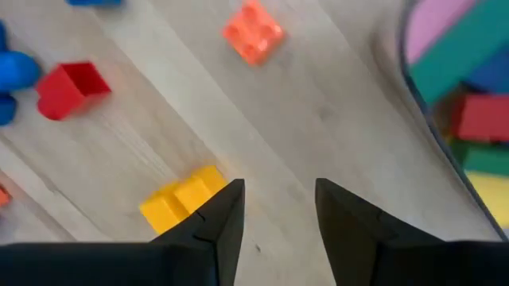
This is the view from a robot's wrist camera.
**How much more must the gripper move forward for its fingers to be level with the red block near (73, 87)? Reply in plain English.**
The red block near (73, 87) lies ahead of the gripper tips, along the gripper axis, by 109 millimeters.

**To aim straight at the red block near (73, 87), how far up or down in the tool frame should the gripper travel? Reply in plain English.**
In the gripper's frame, the red block near (73, 87) sits relative to its pointing line, up or down, at 26 millimeters up.

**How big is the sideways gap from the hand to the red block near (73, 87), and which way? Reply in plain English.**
Measured left/right from the fingertips, the red block near (73, 87) sits 155 millimeters left.

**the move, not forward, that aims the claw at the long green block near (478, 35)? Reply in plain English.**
For the TCP to aim directly at the long green block near (478, 35), the required in-plane correction is 110 millimeters right and 62 millimeters up.

